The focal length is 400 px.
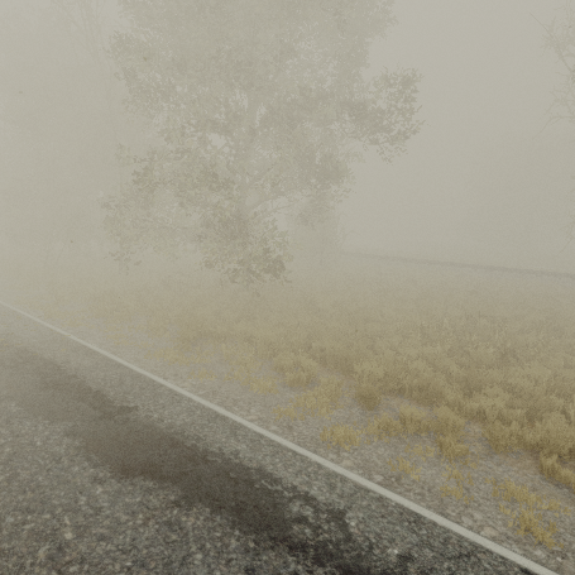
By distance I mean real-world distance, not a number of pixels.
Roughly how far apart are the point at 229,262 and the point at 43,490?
37.5ft

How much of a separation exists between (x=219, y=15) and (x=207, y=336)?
11127 millimetres

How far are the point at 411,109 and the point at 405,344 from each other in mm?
8364

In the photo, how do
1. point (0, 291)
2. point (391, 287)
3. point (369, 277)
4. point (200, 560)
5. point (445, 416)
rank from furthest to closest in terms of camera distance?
1. point (369, 277)
2. point (391, 287)
3. point (0, 291)
4. point (445, 416)
5. point (200, 560)

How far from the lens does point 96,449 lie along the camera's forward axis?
603 centimetres

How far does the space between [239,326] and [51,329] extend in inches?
217

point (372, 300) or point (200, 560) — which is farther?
point (372, 300)

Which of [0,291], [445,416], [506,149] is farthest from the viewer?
[506,149]

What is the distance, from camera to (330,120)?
1601 cm

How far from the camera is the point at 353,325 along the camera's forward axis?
13.4 meters

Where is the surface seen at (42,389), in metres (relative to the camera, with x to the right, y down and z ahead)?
(-4.71, 1.94, 7.79)

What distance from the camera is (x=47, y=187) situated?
25386 mm

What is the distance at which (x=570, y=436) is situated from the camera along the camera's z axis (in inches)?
282

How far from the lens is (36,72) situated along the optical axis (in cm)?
2296

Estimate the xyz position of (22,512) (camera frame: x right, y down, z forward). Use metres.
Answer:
(-3.03, 2.54, 4.74)

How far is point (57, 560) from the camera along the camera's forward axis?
417 centimetres

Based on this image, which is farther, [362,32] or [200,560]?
[362,32]

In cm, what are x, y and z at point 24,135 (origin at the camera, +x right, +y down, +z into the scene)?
(-1791, -1037, 2618)

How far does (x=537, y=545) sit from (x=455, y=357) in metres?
6.36

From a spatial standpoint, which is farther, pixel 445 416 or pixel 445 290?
pixel 445 290

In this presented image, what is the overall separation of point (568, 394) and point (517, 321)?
6086 millimetres

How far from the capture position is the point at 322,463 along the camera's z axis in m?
6.26

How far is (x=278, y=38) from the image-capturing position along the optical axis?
42.9 ft
